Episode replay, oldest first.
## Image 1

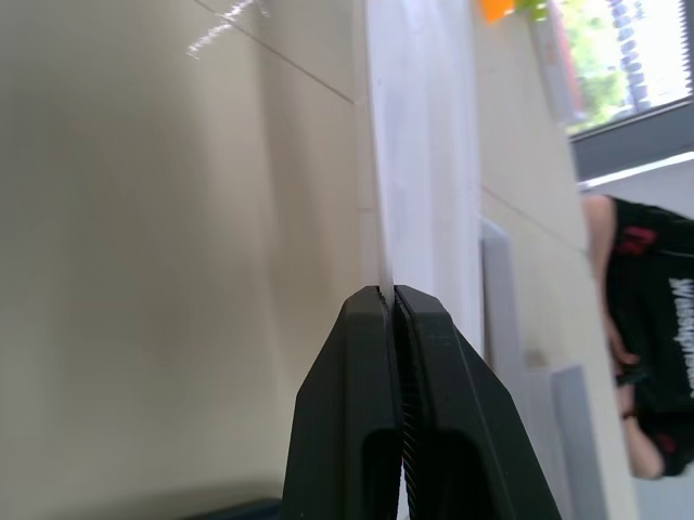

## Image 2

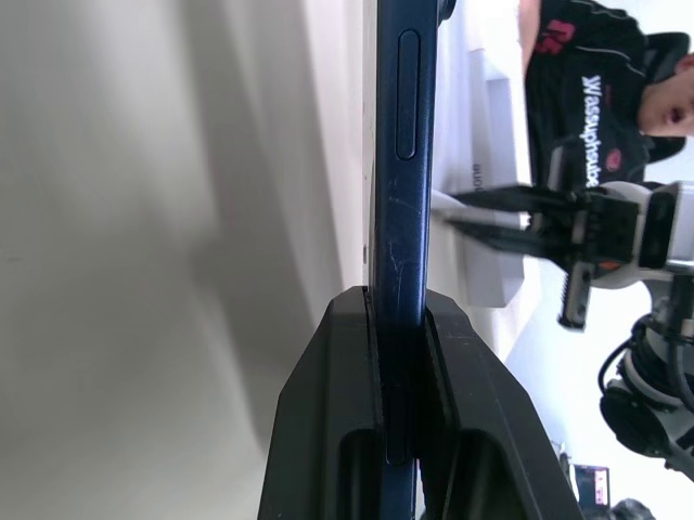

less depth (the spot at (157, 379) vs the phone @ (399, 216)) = The phone @ (399, 216).
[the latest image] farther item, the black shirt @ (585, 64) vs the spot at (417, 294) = The black shirt @ (585, 64).
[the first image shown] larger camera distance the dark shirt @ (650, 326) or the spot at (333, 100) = The dark shirt @ (650, 326).
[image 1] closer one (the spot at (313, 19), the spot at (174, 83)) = The spot at (174, 83).
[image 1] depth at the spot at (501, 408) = 63 mm.
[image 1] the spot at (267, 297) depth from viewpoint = 141 mm.
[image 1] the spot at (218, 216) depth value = 132 mm.
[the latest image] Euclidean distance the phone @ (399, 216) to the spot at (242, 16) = 99 mm.
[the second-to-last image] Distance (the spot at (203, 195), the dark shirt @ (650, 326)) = 1011 mm.
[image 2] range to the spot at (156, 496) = 103 mm.
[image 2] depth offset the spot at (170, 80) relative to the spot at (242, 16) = -23 mm.
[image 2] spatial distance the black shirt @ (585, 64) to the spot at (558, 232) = 871 mm.
